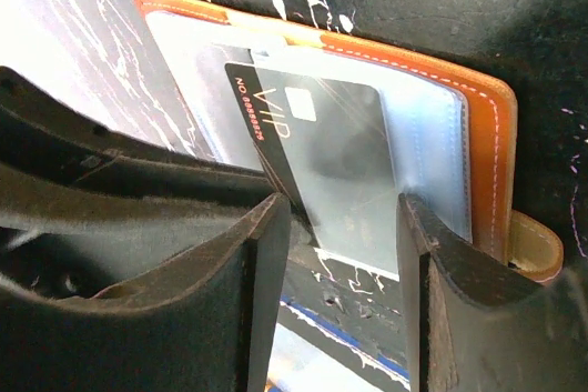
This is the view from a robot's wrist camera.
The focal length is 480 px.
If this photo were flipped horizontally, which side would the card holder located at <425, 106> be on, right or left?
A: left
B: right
A: left
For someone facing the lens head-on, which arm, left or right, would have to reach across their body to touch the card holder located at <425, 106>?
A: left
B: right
B: right
